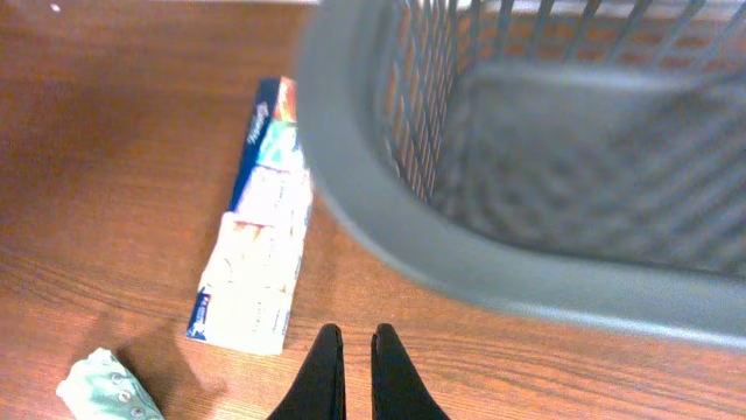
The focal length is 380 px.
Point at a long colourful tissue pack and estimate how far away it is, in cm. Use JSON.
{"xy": [250, 275], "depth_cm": 32.8}
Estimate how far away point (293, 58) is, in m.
0.468
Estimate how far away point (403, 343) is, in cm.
34.9
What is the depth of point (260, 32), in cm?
48.9
